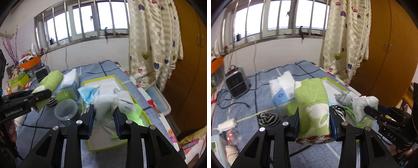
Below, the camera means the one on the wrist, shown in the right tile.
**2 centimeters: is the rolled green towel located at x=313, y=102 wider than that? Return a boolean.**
True

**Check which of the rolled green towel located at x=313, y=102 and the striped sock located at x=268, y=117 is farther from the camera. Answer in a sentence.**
Seen from the camera, of the rolled green towel located at x=313, y=102 and the striped sock located at x=268, y=117 the further one is the striped sock.

